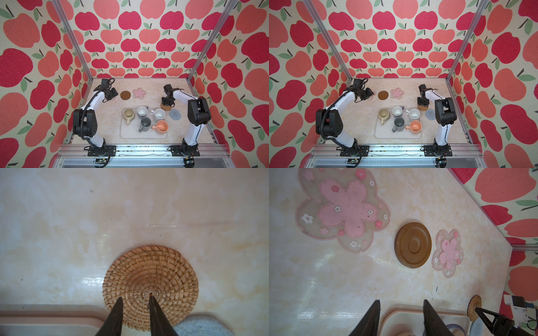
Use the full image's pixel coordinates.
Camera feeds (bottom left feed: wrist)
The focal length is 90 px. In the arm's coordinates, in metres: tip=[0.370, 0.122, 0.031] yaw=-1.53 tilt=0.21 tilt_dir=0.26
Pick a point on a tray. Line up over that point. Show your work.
Tray: at (43, 314)
Spot straight below the gripper: (135, 291)
Offset right in the image ≈ -0.124 m
Offset up in the image ≈ -0.039 m
Image right, in the arm's axes = (cos(yaw), sin(yaw)) = (cos(-1.53), sin(-1.53)) = (0.041, -0.999)
Image up, in the arm's axes = (-sin(yaw), cos(yaw)) = (0.999, 0.041)
Move = offset right × image right + offset up × image up = -0.124 × (0.041, -0.999) + (-0.039) × (0.999, 0.041) = (-0.044, 0.122) m
Goal = tip + move = (0.370, 0.122) + (-0.044, 0.122) = (0.326, 0.244) m
Length of the move = √((-0.044)² + 0.122²) = 0.130 m
Lined up to begin with (within 0.02 m)? 0.130 ≥ 0.02, so no
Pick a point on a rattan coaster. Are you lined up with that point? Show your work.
Rattan coaster: at (151, 270)
Spot straight below the gripper: (135, 291)
Offset right in the image ≈ 0.017 m
Offset up in the image ≈ 0.025 m
Image right, in the arm's axes = (cos(yaw), sin(yaw)) = (cos(-1.53), sin(-1.53)) = (0.041, -0.999)
Image up, in the arm's axes = (-sin(yaw), cos(yaw)) = (0.999, 0.041)
Move = offset right × image right + offset up × image up = 0.017 × (0.041, -0.999) + 0.025 × (0.999, 0.041) = (0.026, -0.016) m
Goal = tip + move = (0.370, 0.122) + (0.026, -0.016) = (0.396, 0.106) m
Length of the move = √(0.026² + (-0.016)²) = 0.031 m
Lined up (within 0.02 m)? 0.031 ≥ 0.02, so no
